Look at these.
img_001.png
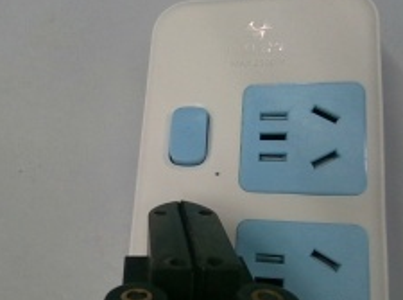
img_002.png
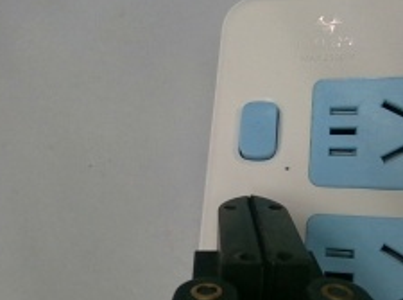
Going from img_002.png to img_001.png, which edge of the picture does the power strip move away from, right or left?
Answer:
right
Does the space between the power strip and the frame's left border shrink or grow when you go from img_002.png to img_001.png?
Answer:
shrink
